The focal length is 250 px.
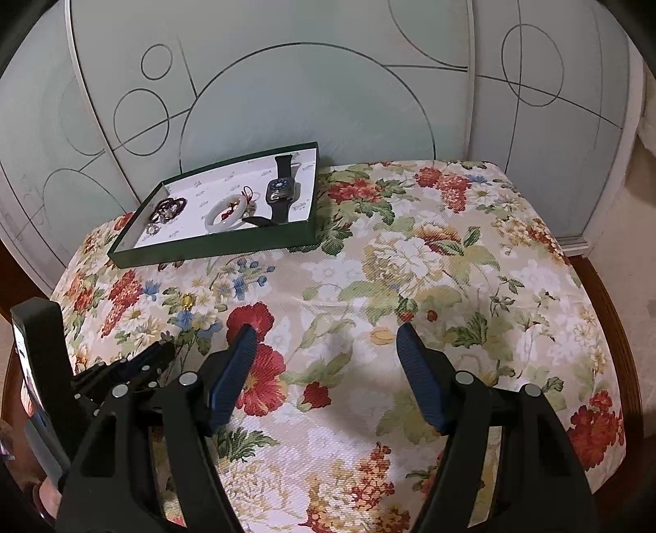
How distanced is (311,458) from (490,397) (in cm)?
13.0

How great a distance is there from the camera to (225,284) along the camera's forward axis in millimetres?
248

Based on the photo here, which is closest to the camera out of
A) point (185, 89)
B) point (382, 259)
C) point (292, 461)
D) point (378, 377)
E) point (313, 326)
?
point (292, 461)

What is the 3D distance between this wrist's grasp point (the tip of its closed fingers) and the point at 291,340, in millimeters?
78

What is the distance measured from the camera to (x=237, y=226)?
307 millimetres

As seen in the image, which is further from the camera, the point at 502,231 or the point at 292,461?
the point at 502,231

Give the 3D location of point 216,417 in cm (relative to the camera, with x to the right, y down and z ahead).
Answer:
(-3.5, 4.9, 6.4)

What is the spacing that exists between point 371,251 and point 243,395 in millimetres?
177

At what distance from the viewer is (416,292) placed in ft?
0.691

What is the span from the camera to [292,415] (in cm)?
15.6

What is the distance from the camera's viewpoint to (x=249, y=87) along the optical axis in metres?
0.312

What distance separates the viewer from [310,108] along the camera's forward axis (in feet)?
1.137

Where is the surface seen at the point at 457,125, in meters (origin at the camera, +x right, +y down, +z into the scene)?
(0.229, -0.246, 0.353)

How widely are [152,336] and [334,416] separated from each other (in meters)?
0.201

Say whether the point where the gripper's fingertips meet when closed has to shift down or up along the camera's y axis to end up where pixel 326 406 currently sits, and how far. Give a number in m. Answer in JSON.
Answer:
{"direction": "down", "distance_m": 0.063}

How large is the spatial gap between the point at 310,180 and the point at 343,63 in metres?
0.195

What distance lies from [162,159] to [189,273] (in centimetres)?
30.0

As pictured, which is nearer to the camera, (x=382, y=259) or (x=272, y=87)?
(x=382, y=259)

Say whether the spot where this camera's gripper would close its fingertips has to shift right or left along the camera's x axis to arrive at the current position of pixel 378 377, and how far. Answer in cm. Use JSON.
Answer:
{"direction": "right", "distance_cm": 3.6}

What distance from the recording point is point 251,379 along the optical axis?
0.178 meters

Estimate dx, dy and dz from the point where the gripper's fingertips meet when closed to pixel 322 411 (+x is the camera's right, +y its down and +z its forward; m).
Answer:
(-0.005, 0.066, 0.027)

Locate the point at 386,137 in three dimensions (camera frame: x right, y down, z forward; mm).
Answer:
(100, -216, 382)

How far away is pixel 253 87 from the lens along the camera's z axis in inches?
12.30

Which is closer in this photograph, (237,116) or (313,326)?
(313,326)

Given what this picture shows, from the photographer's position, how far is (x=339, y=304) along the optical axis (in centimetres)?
21.4

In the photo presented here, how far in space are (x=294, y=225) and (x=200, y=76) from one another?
319mm

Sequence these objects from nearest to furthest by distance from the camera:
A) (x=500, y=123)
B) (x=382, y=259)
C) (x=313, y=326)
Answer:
(x=313, y=326), (x=382, y=259), (x=500, y=123)
